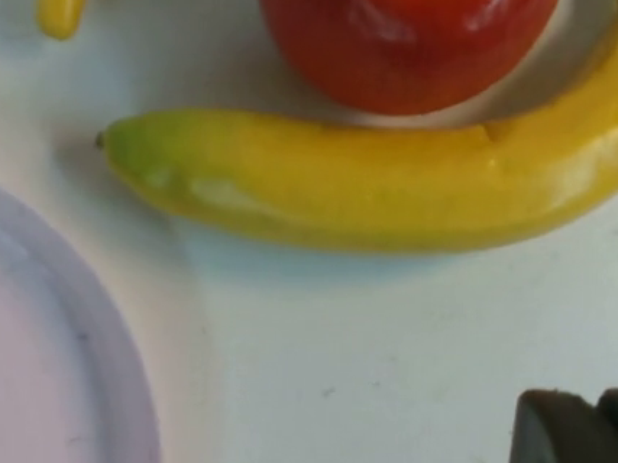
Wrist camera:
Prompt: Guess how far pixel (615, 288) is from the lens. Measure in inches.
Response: 11.3 in or so.

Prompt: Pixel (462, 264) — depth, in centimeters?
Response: About 28.0 cm.

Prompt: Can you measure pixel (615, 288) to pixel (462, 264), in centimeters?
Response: approx 5.0 cm

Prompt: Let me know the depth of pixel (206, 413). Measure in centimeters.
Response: Roughly 26.5 cm from the viewpoint.

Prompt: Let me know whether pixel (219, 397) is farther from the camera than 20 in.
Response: no

